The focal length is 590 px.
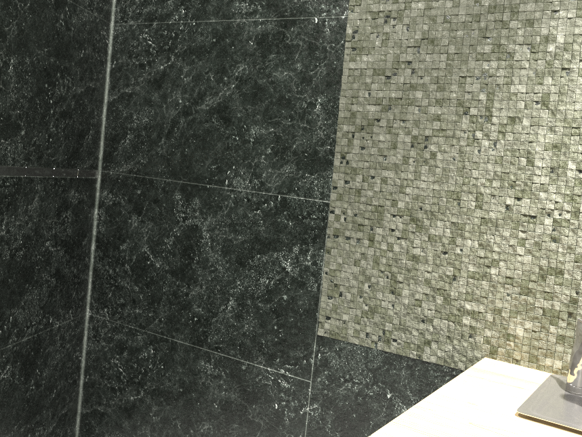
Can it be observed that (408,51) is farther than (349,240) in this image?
No

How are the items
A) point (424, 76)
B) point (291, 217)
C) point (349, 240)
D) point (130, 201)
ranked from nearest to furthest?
point (424, 76) → point (349, 240) → point (291, 217) → point (130, 201)

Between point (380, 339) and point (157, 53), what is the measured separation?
50.8 inches

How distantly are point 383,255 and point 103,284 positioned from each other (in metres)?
1.20

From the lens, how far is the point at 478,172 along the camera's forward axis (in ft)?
4.90

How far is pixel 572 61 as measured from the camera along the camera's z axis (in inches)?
53.1

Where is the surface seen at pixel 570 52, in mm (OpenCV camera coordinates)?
(677, -405, 1352)

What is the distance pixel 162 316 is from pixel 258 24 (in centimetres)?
106

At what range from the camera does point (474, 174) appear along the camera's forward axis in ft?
4.92

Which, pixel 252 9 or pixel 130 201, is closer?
pixel 252 9

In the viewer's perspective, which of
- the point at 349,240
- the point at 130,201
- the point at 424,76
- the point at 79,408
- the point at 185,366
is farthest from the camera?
the point at 79,408

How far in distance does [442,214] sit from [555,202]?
30 cm

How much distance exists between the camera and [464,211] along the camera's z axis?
59.7 inches

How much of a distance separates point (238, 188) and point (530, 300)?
1000 mm

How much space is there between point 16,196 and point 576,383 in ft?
5.41

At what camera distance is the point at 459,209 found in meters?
1.53

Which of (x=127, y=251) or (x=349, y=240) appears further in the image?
(x=127, y=251)

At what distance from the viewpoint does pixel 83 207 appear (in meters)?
2.31

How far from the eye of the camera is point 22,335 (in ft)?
6.68

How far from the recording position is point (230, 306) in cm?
200

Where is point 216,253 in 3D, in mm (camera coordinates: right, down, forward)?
(-243, 117, 2039)

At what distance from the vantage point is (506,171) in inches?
57.1

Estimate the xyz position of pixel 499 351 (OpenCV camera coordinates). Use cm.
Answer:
(53, 34, 146)
